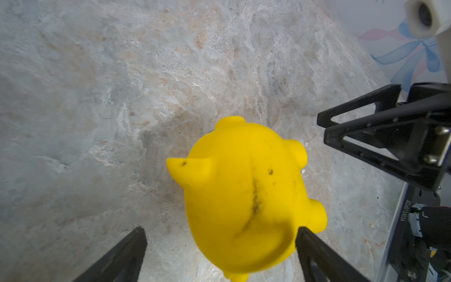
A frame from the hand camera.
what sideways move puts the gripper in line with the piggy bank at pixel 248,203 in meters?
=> Right by 0.015 meters.
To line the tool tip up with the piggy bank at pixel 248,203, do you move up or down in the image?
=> Up.
